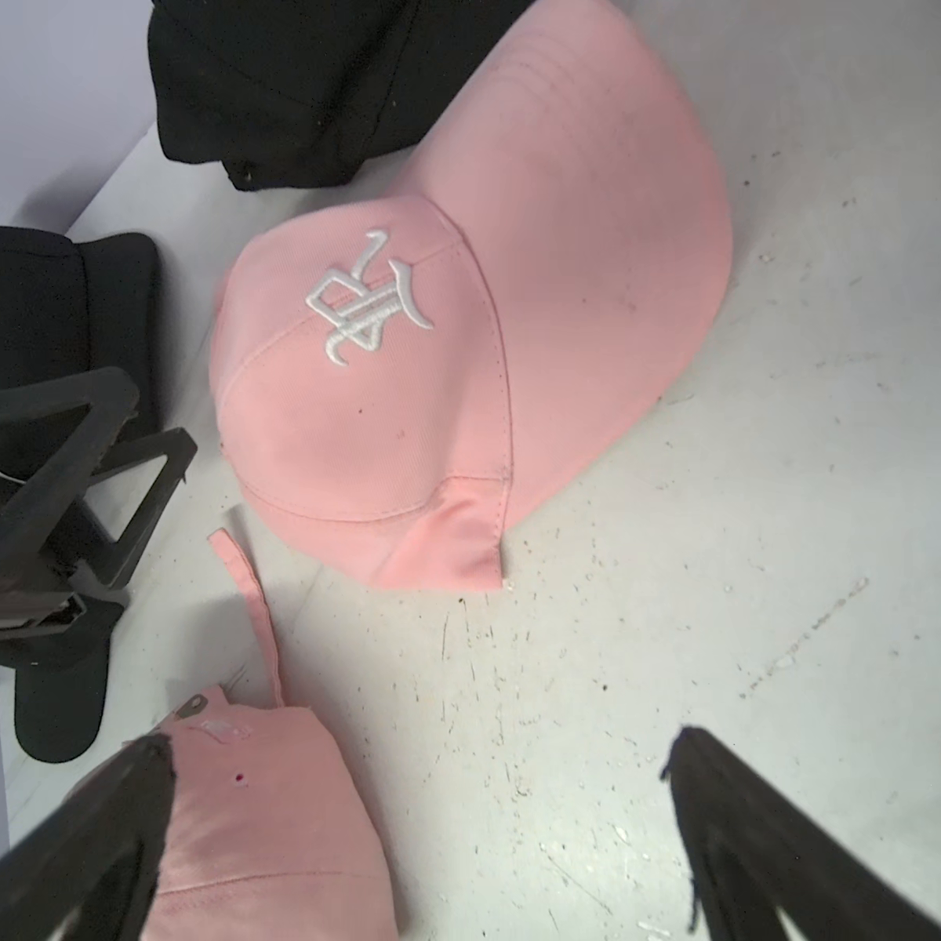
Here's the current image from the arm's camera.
> From the camera's view, can you rule out the black cap at (296, 89) being to the right of the brim at (568, 168)?
Yes.
> If the robot kept only the right half of the image, would the black cap at (296, 89) still be visible?
No.
> Trimming the image upward from its lower edge, which of the brim at (568, 168) or the pink cap at (452, 328) is the last to be trimmed off?
The brim.
